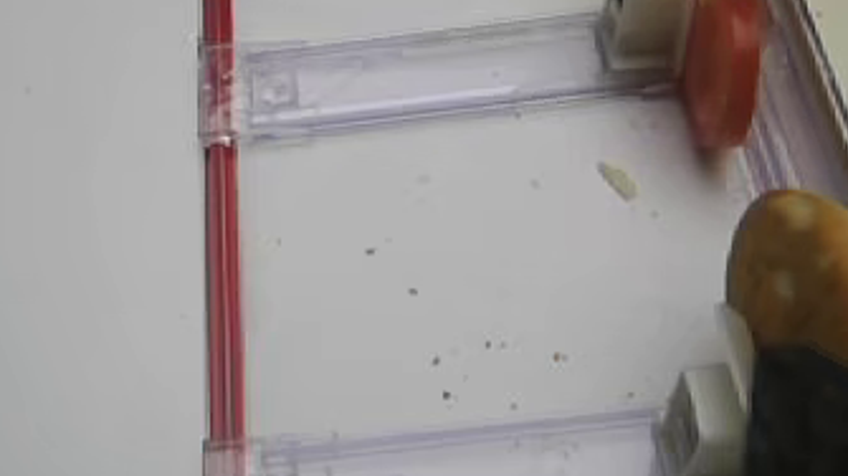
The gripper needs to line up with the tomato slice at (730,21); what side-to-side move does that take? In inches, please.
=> 4.4 inches to the right, roughly.
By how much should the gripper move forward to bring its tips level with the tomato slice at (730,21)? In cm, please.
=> 22.1 centimetres in the pointing direction.
